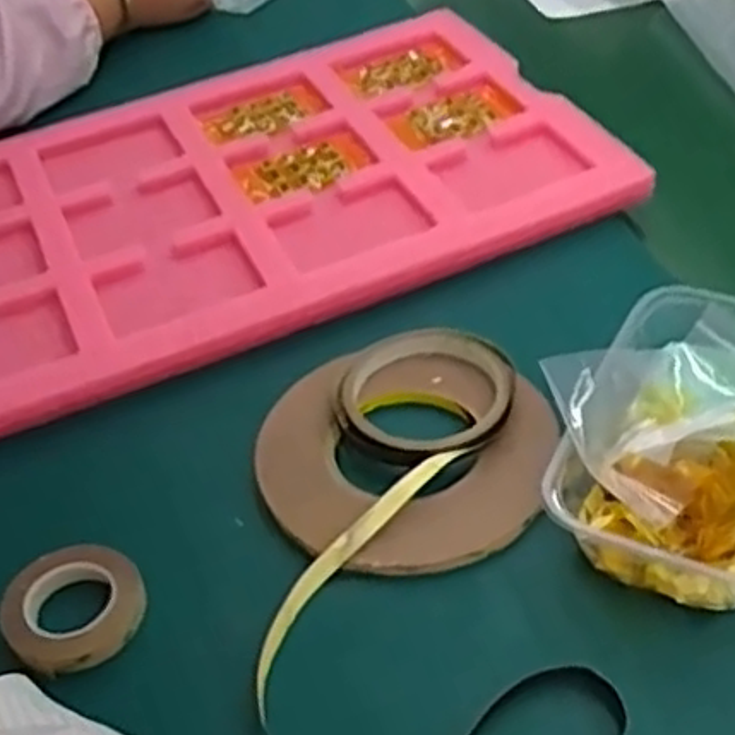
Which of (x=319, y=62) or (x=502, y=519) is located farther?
(x=319, y=62)

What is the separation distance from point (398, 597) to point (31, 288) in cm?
32.5

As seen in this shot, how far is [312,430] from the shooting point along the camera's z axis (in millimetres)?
530

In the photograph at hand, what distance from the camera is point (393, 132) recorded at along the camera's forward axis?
0.752 meters

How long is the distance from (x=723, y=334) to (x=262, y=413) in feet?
0.807

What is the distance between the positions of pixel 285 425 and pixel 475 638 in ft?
0.528

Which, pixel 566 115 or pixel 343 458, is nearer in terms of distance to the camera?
pixel 343 458

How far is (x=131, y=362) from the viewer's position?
0.578 metres

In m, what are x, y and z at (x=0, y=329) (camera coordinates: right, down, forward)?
(-0.227, -0.023, 0.631)

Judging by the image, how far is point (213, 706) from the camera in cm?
42.0

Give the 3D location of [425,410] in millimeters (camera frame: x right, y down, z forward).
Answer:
(32, 24, 547)

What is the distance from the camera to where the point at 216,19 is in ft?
3.118

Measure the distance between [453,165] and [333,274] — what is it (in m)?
0.141

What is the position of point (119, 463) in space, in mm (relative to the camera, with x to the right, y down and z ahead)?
(-134, 52, 546)

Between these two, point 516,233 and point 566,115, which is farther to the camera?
point 566,115

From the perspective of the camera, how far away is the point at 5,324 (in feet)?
2.074

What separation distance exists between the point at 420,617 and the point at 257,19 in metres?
0.687

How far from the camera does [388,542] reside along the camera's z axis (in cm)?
46.9

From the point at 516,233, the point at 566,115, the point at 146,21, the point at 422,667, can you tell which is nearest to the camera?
the point at 422,667

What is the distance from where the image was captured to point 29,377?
0.573 meters

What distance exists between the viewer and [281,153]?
733mm

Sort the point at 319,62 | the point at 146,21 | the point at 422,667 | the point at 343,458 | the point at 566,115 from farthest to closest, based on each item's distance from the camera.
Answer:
1. the point at 146,21
2. the point at 319,62
3. the point at 566,115
4. the point at 343,458
5. the point at 422,667

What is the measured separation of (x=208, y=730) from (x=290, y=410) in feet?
0.611
